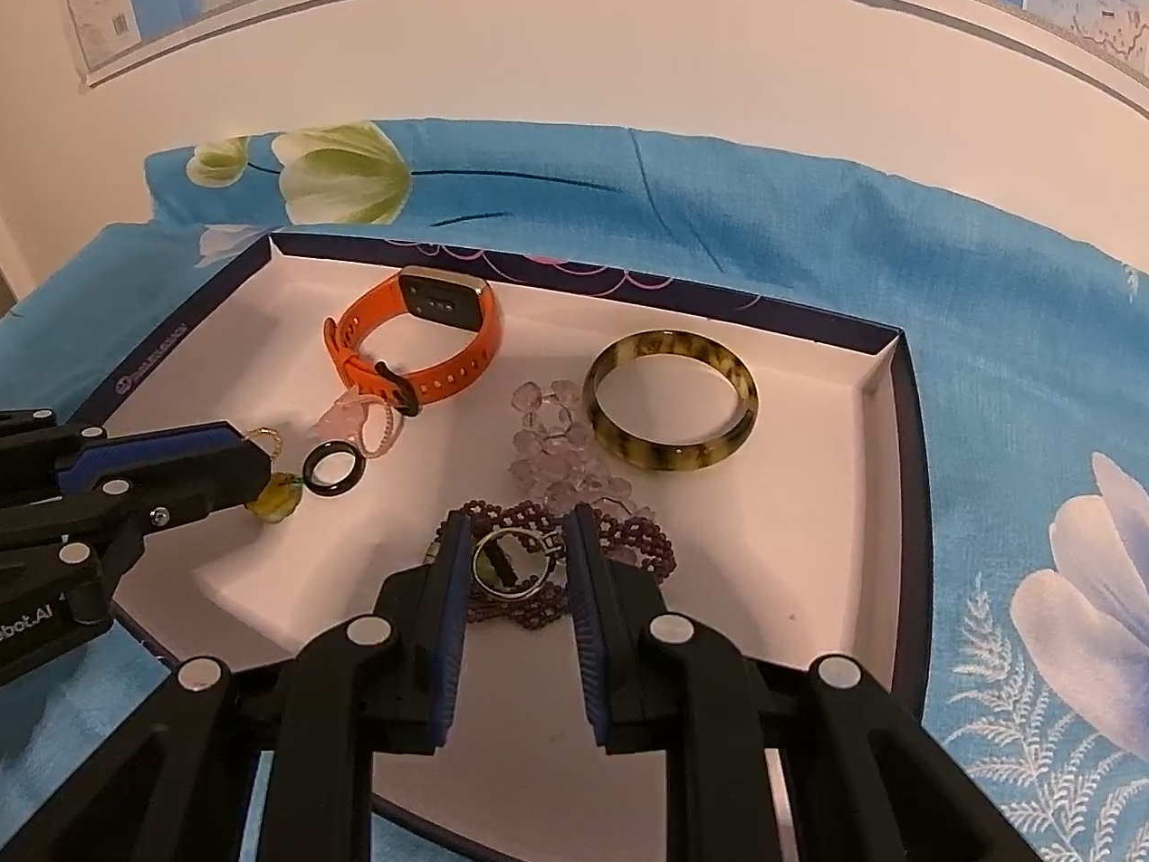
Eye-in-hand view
- How far back from the lens is the orange watch in inches?
- I'd say 9 in.
- For a 5 in opening, is the orange watch narrow enough? Yes or no?
- Yes
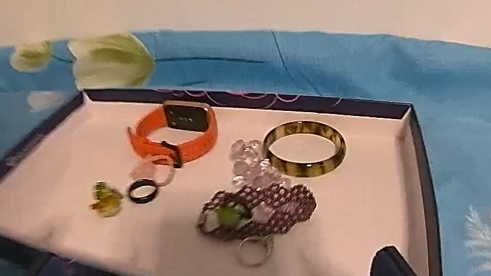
- How far back from the lens is the orange watch in inches?
- I'd say 13 in.
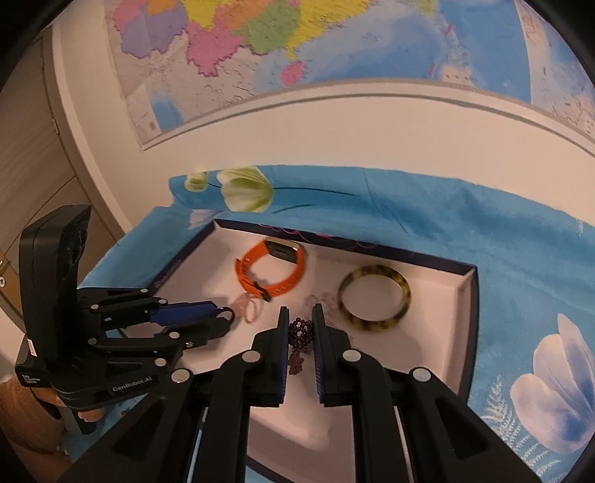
- How far back from the lens is the blue flowery cloth in inches?
- I'd say 10 in.
